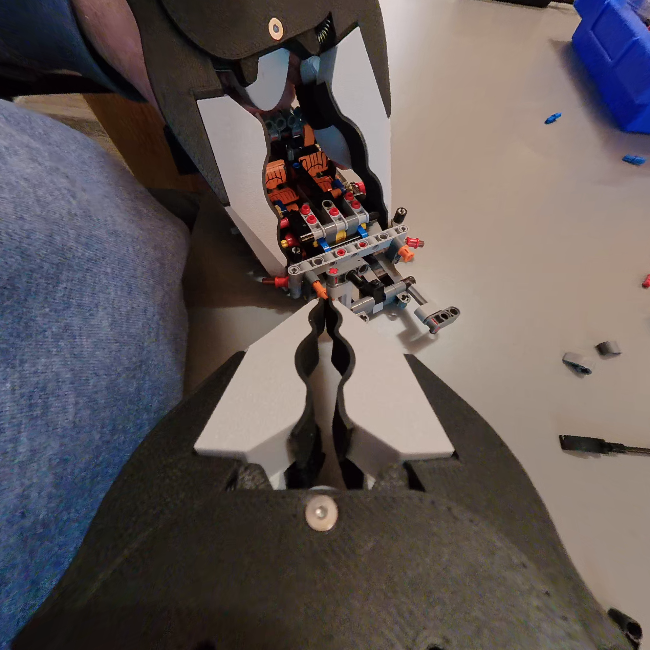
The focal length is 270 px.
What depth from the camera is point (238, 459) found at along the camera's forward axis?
0.204 ft

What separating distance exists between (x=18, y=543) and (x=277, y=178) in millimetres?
203

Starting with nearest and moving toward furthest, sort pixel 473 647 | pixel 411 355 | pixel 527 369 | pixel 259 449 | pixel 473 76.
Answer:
pixel 473 647
pixel 259 449
pixel 411 355
pixel 527 369
pixel 473 76

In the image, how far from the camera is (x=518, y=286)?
197 millimetres

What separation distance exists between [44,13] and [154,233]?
0.123m

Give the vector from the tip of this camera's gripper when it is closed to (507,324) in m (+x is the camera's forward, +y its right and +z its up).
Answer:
(0.032, 0.123, -0.015)

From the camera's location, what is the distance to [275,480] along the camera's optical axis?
0.254 feet

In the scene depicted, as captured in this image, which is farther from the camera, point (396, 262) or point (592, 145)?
point (592, 145)

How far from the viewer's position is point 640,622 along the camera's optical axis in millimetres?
126

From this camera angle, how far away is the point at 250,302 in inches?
7.12

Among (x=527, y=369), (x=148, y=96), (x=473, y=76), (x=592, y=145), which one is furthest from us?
(x=473, y=76)

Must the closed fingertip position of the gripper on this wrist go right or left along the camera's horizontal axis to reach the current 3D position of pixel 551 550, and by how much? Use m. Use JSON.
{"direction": "right", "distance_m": 0.040}

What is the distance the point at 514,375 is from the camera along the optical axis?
0.170m

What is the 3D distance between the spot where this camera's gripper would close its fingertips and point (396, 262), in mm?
69

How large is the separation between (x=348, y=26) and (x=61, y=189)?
13.2cm

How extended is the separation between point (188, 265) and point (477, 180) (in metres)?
0.248

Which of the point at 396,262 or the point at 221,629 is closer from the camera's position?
the point at 221,629

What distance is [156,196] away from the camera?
0.213 metres

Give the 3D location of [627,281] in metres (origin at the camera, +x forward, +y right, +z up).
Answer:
(0.204, 0.226, 0.032)

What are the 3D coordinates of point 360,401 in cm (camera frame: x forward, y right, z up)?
(7.6, 1.0, -2.1)

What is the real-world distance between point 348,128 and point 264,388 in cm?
14.2

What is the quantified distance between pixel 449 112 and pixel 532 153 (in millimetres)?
90

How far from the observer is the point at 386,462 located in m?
0.066

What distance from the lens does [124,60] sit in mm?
126

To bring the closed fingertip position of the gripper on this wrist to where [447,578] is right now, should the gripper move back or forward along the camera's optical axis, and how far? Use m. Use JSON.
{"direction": "back", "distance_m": 0.110}

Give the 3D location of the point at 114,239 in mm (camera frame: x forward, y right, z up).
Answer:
(92, -71, 29)
